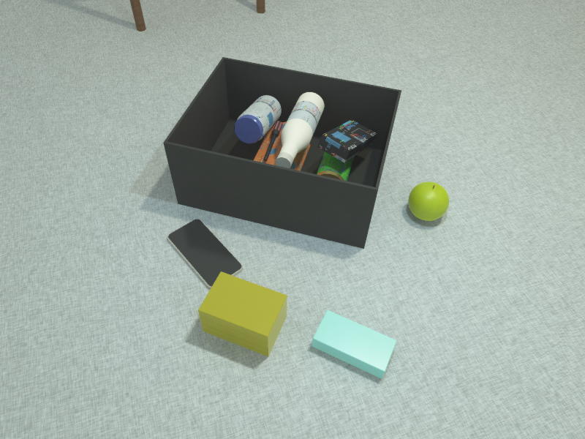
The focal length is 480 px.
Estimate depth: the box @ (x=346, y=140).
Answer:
It's roughly 97.1 centimetres from the lens.
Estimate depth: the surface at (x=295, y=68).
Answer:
It's roughly 134.6 centimetres from the lens.
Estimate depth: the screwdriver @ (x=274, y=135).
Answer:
It's roughly 101.3 centimetres from the lens.
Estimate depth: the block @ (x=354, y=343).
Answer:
It's roughly 78.8 centimetres from the lens.
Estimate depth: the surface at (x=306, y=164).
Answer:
It's roughly 109.6 centimetres from the lens.
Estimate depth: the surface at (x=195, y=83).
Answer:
It's roughly 129.0 centimetres from the lens.
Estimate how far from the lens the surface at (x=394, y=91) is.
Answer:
I'd say 100.7 centimetres.
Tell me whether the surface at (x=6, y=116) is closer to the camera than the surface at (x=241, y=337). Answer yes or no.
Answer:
No.
